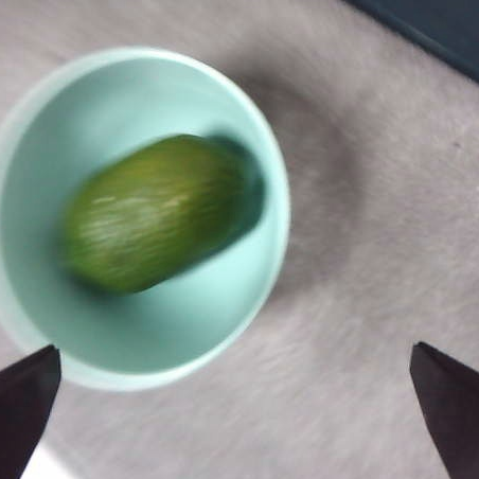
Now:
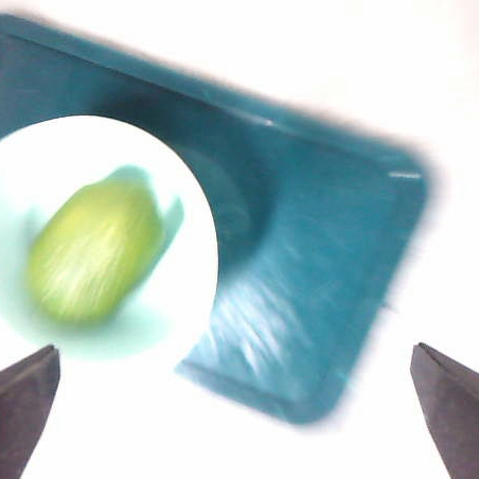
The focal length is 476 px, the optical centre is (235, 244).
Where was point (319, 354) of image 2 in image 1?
out of view
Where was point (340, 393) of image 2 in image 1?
out of view
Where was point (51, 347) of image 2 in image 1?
on the gripper
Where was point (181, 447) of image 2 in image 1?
[406, 156]
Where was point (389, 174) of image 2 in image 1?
out of view
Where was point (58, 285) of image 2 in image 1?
moved
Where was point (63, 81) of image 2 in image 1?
out of view
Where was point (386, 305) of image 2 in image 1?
out of view
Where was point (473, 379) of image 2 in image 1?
on the gripper
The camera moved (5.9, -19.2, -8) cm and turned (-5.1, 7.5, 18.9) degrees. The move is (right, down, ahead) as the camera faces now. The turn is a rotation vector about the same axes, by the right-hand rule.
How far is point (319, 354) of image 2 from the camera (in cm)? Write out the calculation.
In image 1: out of view, so can't triangulate
Depth by eye ~ 26.1 cm
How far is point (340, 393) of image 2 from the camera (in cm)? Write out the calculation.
In image 1: out of view, so can't triangulate
Depth by eye ~ 26.3 cm
